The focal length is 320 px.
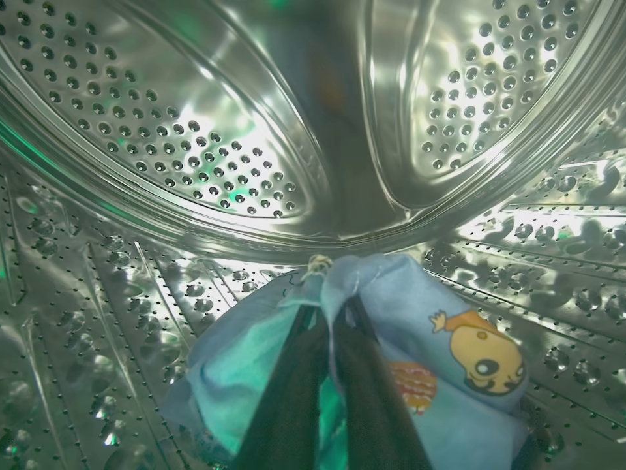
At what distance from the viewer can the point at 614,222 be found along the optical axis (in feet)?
0.612

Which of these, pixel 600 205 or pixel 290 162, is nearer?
pixel 600 205

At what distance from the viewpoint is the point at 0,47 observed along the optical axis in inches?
9.48

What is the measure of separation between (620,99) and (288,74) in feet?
0.801

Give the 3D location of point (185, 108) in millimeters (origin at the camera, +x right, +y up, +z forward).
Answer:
(-107, 106, 271)

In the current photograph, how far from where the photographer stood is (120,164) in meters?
0.294

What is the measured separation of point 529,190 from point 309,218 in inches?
7.79

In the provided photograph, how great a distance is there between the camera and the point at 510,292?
0.232m

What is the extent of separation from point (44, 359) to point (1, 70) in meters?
0.223

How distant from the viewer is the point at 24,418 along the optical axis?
0.182 meters

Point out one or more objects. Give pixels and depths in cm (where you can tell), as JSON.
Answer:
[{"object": "steel drum", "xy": [184, 130], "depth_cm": 28.2}, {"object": "blue cartoon-print garment", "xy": [383, 281]}]

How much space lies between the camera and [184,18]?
9.07 inches

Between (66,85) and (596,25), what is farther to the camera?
(66,85)

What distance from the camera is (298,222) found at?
32.3cm

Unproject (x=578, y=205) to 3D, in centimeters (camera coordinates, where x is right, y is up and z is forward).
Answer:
(19.0, 2.1, 21.1)

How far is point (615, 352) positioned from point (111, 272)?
35.3 cm

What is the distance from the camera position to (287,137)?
278mm

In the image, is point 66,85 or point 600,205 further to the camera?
point 66,85
